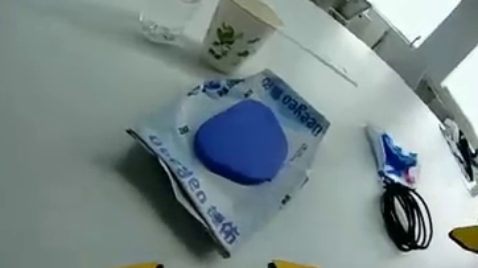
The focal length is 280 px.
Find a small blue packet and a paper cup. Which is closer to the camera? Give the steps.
Small blue packet: pixel (390, 156), depth ~ 39.2 cm
Paper cup: pixel (238, 29), depth ~ 26.0 cm
Comparison: 26.0 < 39.2
Closer to the camera: paper cup
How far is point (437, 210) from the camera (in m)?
0.450
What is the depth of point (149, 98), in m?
0.231
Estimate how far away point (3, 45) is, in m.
0.182
